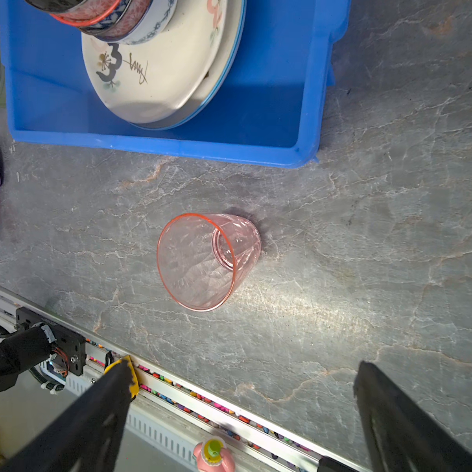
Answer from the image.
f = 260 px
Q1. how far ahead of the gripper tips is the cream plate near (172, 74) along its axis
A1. About 26 centimetres.

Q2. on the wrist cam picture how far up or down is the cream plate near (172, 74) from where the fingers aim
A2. Up: 10 centimetres.

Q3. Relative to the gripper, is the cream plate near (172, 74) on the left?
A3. Yes.

